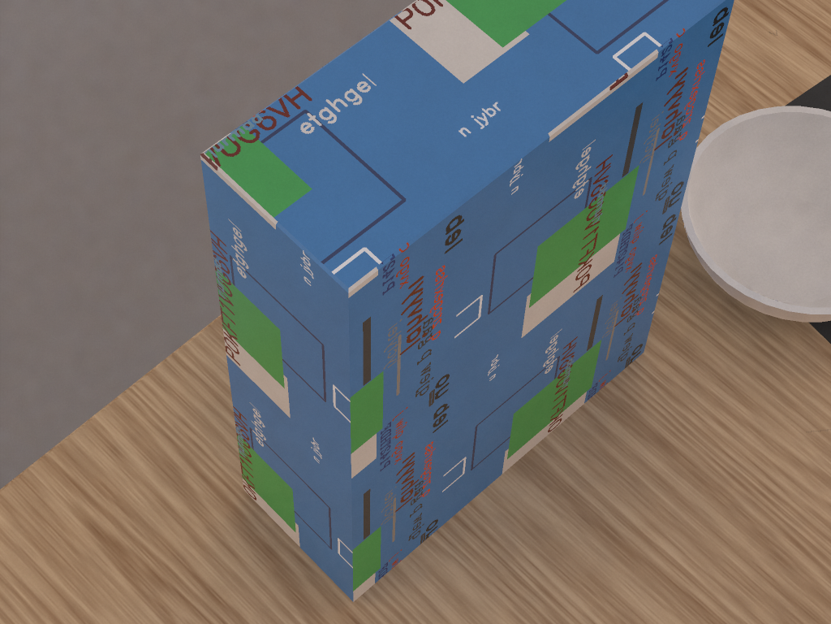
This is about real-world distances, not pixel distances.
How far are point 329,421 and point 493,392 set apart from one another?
3.18 inches

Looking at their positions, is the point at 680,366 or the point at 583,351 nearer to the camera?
the point at 583,351

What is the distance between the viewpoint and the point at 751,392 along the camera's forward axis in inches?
28.35

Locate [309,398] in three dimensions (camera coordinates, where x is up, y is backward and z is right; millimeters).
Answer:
(-26, -568, -32)

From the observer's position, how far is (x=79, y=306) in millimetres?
1291

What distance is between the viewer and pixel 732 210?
0.76m

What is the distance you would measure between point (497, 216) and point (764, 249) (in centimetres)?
25.0

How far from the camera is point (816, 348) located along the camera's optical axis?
731mm

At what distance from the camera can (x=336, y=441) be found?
0.57 m

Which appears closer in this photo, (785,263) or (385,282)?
(385,282)

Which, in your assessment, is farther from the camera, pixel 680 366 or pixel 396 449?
pixel 680 366

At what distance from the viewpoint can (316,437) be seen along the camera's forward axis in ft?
1.92

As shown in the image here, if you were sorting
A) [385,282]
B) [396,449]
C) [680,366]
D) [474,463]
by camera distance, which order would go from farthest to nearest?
[680,366], [474,463], [396,449], [385,282]

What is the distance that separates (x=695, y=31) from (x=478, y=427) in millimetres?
168

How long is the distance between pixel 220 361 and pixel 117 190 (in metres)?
0.53

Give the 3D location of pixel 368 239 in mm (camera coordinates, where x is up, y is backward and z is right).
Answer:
(19, -497, -12)

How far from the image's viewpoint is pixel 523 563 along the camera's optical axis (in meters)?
0.68

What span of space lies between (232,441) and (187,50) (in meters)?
0.53

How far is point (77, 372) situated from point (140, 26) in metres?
0.32

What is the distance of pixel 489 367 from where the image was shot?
1.997ft

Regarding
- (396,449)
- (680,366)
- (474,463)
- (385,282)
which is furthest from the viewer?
(680,366)

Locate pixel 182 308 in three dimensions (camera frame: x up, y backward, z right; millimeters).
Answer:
(3, -1406, -175)

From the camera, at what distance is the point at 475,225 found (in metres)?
0.52
